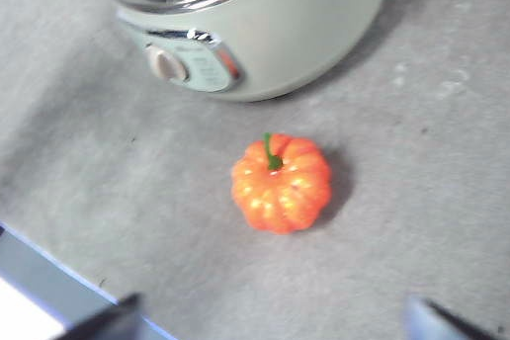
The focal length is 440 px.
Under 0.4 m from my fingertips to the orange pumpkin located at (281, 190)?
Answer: yep
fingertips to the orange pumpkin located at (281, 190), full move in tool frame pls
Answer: right by 0.004 m, down by 0.032 m, forward by 0.212 m
